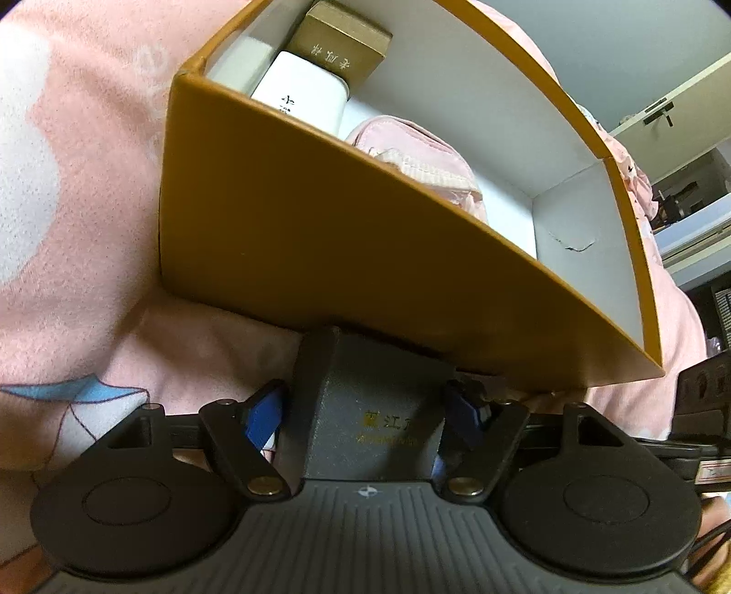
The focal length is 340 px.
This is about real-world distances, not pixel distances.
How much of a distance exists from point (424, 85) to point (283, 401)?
0.804ft

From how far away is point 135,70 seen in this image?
6.5 centimetres

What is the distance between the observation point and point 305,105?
0.520 feet

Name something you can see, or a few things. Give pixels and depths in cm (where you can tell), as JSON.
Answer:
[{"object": "gold box", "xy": [342, 43], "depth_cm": 15.9}, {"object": "pink pouch", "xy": [420, 155], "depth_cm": 16.3}, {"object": "dark grey box", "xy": [365, 411], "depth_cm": 12.2}, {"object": "open orange box", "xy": [283, 229]}, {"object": "white box", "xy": [301, 92], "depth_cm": 15.9}, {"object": "pink patterned bedspread", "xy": [68, 229]}]

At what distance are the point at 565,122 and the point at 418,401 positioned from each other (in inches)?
10.46

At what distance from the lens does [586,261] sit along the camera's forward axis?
0.881ft

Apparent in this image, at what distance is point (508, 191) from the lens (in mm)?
307

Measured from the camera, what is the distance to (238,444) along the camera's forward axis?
74 mm

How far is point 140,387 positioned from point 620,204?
1.206 feet

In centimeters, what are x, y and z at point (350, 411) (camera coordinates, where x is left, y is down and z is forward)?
(0.6, 3.8, 11.9)

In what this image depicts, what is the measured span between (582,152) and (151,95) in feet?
1.090

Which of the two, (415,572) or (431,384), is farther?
(431,384)

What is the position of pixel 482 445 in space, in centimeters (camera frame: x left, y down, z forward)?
(-2.7, 3.4, 7.4)

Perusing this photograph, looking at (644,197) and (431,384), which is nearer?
(431,384)

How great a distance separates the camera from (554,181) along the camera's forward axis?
0.972 ft

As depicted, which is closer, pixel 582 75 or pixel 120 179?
pixel 120 179

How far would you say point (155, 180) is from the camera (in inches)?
3.31

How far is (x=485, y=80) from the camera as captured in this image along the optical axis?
0.210 metres
